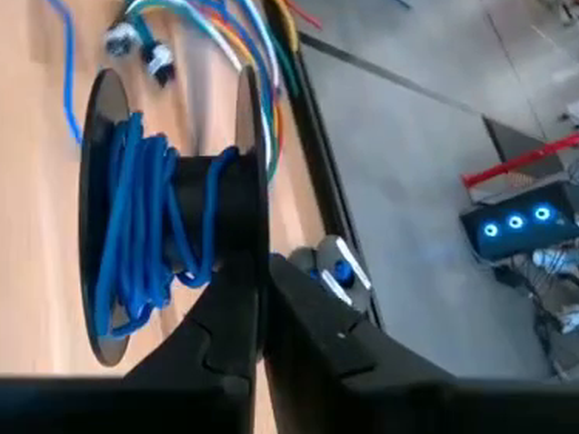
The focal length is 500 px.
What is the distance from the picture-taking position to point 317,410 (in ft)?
0.22

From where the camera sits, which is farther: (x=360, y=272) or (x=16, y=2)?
(x=360, y=272)

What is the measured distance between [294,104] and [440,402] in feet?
1.60

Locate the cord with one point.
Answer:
[138, 217]

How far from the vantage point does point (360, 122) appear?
90.52 inches

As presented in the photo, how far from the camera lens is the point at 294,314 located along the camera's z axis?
0.07 metres

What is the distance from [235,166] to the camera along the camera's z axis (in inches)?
4.65

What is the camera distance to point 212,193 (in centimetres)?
11.3

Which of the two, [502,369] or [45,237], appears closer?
[45,237]

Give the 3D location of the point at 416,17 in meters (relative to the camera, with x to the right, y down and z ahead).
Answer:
(0.818, -1.312, 3.333)

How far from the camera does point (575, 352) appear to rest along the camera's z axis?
2904mm

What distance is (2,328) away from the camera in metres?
0.24

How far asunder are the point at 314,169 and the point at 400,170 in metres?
1.98

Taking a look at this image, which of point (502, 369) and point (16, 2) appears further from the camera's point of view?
point (502, 369)

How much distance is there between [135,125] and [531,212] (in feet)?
8.40

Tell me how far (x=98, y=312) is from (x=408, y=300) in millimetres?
2042

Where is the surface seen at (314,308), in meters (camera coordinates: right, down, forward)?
(0.003, 0.014, 0.077)

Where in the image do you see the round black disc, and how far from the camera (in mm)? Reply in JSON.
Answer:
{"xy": [235, 201], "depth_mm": 114}

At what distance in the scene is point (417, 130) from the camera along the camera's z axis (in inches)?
106.36
